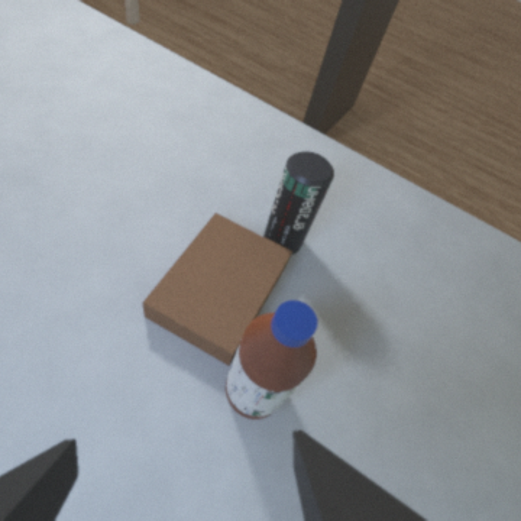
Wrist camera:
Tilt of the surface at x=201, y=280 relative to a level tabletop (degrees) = 0
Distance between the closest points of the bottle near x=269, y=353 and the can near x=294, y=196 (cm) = 14
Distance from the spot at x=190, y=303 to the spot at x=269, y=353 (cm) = 15
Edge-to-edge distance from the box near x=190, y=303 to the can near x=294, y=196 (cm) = 1
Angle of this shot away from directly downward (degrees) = 36
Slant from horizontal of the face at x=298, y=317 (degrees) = 0
